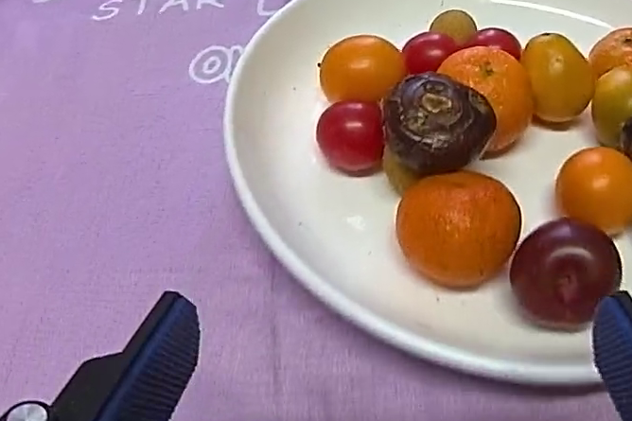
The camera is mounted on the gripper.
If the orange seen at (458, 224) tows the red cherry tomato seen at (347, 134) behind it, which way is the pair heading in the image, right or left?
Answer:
Right
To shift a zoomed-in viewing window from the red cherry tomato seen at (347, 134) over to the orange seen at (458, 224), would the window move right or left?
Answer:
Right
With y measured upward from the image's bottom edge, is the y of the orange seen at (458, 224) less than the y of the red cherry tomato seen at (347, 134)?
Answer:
Yes
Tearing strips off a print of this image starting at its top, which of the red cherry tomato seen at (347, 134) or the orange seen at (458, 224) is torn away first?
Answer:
The red cherry tomato
